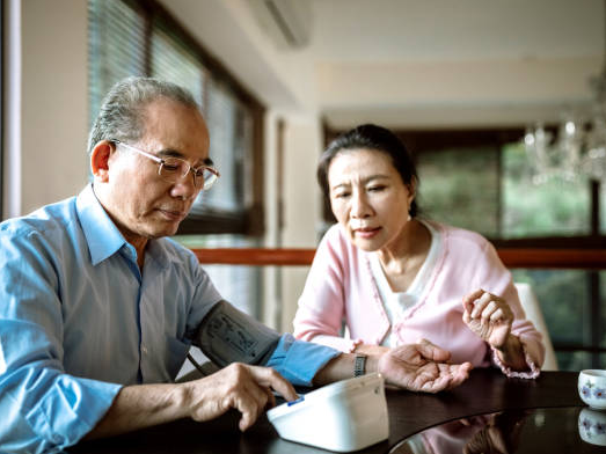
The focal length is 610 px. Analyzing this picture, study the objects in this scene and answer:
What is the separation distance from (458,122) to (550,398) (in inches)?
257

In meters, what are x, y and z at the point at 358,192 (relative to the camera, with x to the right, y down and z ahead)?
(0.14, -0.09, 1.56)

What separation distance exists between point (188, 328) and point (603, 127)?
379 centimetres

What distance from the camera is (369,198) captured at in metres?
1.56

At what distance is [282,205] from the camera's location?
22.1ft

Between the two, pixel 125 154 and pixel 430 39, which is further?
pixel 430 39

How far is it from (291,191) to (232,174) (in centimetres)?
209

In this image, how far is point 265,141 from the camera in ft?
19.6

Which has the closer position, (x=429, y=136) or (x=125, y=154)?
(x=125, y=154)

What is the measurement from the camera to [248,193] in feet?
18.2

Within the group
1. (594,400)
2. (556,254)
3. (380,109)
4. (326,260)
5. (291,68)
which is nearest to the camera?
(594,400)

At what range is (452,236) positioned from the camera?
162cm

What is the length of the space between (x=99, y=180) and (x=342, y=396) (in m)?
0.59

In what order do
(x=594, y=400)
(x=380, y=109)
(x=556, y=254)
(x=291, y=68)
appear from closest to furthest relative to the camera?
(x=594, y=400) → (x=556, y=254) → (x=291, y=68) → (x=380, y=109)

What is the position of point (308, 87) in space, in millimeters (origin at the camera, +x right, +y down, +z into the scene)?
(57, -1384, 6043)

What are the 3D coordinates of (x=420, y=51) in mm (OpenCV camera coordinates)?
(1156, -1736, 6057)

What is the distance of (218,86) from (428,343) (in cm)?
361

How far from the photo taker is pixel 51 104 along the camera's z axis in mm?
2040

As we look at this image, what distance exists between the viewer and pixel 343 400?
81cm

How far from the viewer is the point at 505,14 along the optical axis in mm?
4987

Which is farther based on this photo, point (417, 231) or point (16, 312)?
point (417, 231)

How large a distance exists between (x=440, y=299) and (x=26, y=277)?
1.00m

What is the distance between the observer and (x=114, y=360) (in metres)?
1.05
